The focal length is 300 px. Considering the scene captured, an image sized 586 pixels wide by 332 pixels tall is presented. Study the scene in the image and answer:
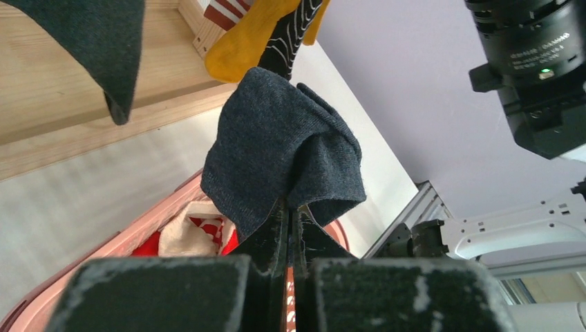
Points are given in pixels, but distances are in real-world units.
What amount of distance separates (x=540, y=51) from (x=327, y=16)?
2.428 feet

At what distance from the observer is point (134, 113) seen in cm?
40.6

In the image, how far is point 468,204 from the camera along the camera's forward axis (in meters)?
0.802

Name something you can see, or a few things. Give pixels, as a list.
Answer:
- yellow sock (242,45)

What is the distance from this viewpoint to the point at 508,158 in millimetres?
699

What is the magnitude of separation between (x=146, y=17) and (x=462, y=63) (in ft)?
2.217

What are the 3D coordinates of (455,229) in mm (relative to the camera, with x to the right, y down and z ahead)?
(271, 104, 496)

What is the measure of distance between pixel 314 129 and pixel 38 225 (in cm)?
38.3

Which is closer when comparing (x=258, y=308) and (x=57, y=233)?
(x=258, y=308)

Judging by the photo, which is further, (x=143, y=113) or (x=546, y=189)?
(x=546, y=189)

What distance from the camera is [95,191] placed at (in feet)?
1.270

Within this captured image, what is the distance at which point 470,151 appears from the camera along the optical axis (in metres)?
0.745

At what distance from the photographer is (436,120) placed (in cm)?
76.7

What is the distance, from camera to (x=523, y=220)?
16.84 inches

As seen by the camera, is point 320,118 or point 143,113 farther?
point 143,113

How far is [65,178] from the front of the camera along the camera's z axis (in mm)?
375

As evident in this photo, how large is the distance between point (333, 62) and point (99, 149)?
680mm

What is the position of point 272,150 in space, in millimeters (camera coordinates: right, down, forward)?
(-10, -8, 134)
